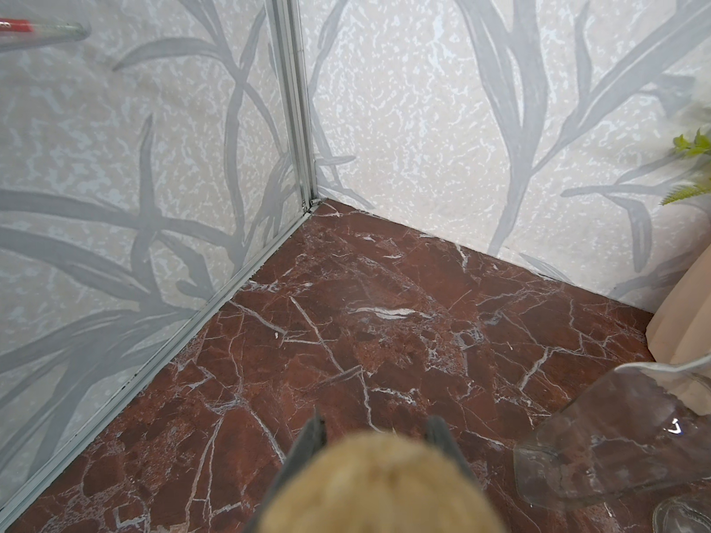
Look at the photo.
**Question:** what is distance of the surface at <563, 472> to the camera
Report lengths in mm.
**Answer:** It's roughly 237 mm from the lens.

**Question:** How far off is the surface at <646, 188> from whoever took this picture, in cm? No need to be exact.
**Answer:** Maybe 37 cm.

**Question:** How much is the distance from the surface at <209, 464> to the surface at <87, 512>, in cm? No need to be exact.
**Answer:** Somewhere around 11 cm.

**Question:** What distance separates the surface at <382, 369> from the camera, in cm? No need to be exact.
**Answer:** Somewhere near 39 cm.

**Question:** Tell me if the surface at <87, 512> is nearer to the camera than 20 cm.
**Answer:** Nope.

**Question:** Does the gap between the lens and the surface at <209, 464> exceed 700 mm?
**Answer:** Nope.

